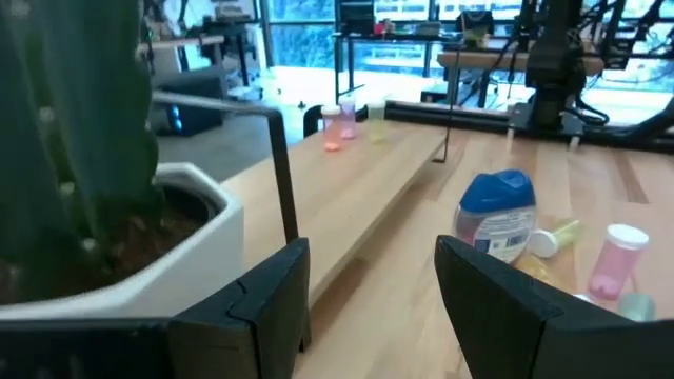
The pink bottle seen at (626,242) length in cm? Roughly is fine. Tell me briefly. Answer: 7 cm end to end.
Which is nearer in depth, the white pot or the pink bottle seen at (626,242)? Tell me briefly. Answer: The nearer one is the white pot.
